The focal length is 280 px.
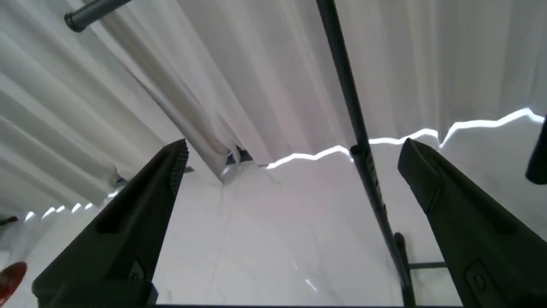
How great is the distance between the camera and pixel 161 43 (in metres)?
1.11

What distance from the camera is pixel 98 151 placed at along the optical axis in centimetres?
181.3

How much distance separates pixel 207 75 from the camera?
3.914 feet

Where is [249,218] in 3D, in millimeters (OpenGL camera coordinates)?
(-110, -324, -1431)

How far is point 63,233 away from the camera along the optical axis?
6.602 ft

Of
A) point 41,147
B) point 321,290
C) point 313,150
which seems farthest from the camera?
point 41,147

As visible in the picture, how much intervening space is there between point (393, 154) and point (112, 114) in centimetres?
146.7

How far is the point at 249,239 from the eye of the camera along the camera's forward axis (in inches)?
53.09

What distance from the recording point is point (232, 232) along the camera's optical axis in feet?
4.65

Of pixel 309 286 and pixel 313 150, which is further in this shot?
pixel 313 150

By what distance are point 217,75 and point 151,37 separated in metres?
0.29

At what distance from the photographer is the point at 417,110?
49.11 inches

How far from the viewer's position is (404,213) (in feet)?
3.72

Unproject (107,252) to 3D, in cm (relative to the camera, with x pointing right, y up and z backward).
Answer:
(-7.9, -4.7, -13.3)

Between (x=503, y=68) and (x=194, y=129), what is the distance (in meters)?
1.36

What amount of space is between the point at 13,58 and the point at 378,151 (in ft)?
5.89

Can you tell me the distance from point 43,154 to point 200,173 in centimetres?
104.6

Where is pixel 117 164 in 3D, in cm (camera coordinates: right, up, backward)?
(-105.4, -6.5, -190.6)

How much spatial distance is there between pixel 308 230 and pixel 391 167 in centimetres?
48.0

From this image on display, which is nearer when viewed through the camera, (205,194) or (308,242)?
(308,242)

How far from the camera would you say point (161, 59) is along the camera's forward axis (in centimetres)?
119.3

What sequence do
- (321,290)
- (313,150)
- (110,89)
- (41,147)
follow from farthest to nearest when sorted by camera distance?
(41,147) → (313,150) → (110,89) → (321,290)

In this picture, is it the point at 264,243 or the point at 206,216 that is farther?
the point at 206,216
